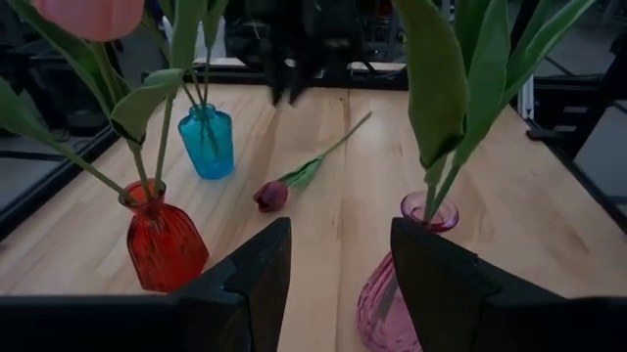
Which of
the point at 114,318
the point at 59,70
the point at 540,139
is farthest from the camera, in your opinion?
the point at 59,70

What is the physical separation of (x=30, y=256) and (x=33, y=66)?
2.222m

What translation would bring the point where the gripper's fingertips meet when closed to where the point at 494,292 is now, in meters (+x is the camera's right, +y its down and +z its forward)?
(0.023, 0.002, -0.051)

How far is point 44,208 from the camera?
40.7 cm

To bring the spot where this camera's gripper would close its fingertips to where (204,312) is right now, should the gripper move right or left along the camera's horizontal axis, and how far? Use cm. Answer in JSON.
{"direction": "left", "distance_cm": 2.4}

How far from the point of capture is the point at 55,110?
208.2cm

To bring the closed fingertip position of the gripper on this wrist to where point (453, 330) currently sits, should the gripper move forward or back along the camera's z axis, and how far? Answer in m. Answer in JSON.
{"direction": "back", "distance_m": 0.041}

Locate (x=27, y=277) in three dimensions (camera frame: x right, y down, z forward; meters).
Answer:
(-0.299, 0.103, 0.327)

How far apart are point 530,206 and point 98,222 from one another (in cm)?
55.0

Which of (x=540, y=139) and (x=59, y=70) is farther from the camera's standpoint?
(x=59, y=70)

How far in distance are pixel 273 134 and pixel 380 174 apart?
0.204m

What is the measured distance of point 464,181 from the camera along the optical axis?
17.80 inches

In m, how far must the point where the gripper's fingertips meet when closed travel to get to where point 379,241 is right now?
0.270

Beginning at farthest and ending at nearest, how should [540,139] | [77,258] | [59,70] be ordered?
1. [59,70]
2. [540,139]
3. [77,258]

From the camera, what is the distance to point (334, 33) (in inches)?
14.69

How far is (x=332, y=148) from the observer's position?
20.38 inches

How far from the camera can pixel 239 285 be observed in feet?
0.201

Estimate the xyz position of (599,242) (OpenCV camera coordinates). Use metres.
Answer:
(0.328, 0.073, 0.363)

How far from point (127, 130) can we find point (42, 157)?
2.363 m

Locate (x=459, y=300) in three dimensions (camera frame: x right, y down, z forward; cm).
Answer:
(3.0, 2.6, 6.6)

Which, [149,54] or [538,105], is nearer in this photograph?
[538,105]

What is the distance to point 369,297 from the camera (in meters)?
0.246

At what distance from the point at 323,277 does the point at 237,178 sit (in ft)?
0.676

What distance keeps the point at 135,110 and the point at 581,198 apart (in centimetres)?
52.4

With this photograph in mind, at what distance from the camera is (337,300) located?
0.308m

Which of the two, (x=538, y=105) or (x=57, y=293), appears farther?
(x=538, y=105)

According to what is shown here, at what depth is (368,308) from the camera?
0.247m
